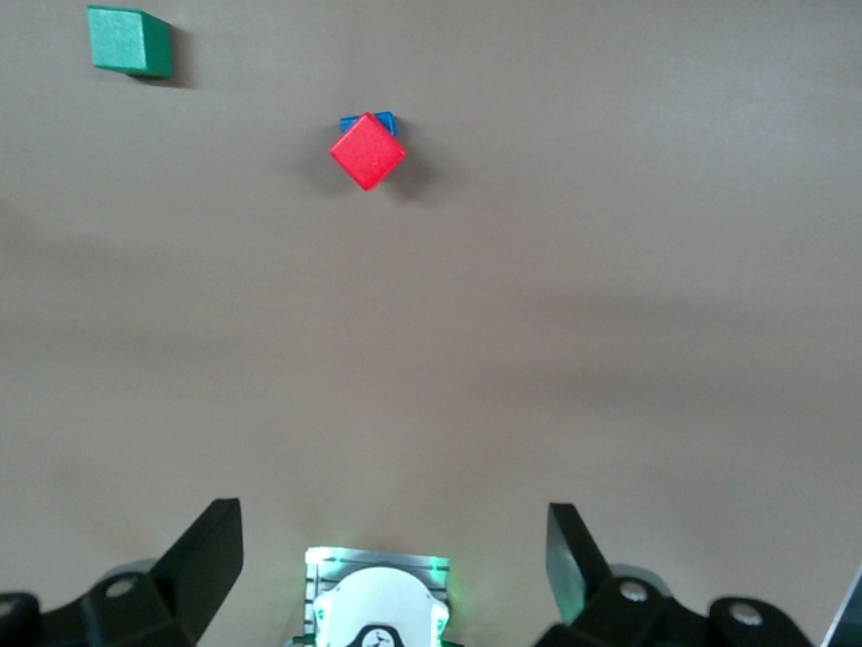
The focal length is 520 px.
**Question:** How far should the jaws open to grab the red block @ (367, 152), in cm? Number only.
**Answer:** 5.0

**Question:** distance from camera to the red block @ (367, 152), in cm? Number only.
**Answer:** 45.5

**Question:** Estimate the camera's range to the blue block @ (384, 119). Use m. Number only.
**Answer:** 0.487

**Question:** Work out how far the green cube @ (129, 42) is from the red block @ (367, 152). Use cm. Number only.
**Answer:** 23.6

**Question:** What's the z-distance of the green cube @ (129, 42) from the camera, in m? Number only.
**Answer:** 0.460

